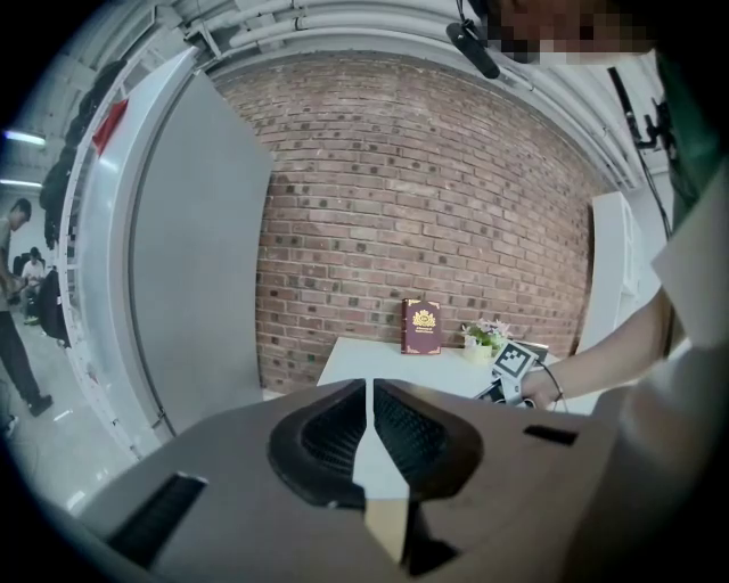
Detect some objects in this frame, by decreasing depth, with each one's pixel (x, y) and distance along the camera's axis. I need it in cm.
- dark red book: [420, 334], 65.3 cm
- potted flower plant: [483, 338], 60.4 cm

